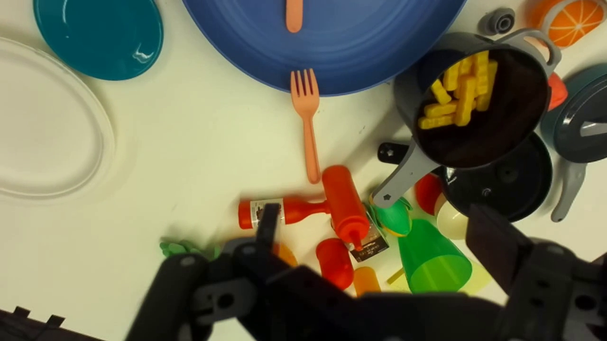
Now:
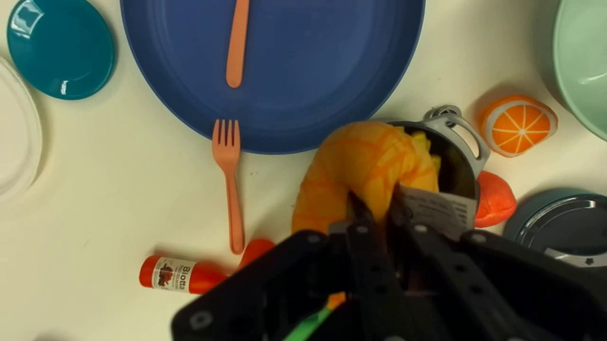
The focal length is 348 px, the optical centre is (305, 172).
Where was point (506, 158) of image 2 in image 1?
hidden
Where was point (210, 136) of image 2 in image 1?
[287, 89]
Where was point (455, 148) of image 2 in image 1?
[529, 60]
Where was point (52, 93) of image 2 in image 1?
[106, 77]
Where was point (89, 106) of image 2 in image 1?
[147, 79]
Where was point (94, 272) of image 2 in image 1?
[189, 226]
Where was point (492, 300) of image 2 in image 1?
on the gripper
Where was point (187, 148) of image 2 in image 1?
[253, 101]
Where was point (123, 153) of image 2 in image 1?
[192, 119]
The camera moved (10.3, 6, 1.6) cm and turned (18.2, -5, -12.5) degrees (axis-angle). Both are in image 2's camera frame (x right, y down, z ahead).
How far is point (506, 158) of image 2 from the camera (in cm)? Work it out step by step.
Same point in image 1: hidden, so can't triangulate
Estimated depth: about 33.7 cm
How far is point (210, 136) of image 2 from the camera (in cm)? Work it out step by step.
Same point in image 1: (287, 89)
Lens distortion: small
Corrected for the turn = (287, 89) rotated by (-18.2, 5, 12.5) degrees = (324, 202)
Disparity in x = 324 - 210 = 114 px
Pixels from centre = 324 - 305 = 19 px
Depth = (focal length * move right - pixels from centre * move ahead) / disparity = (348 * 10.3 - 19 * 1.6) / 114 = (3584.4 - 30.4) / 114 = 3554 / 114 = 31.2 cm
